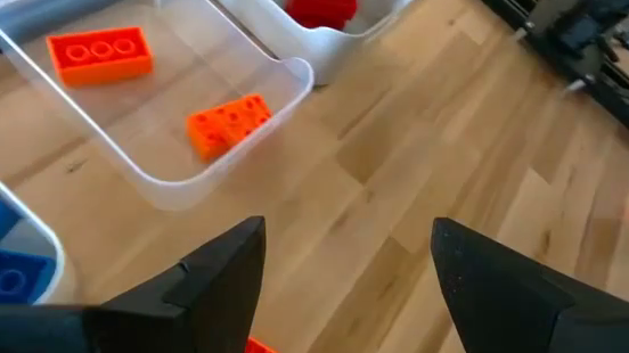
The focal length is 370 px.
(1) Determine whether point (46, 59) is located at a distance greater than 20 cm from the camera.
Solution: yes
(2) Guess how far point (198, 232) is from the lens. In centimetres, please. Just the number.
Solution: 27.4
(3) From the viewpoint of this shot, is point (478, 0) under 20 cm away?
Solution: no
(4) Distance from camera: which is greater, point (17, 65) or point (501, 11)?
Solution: point (501, 11)
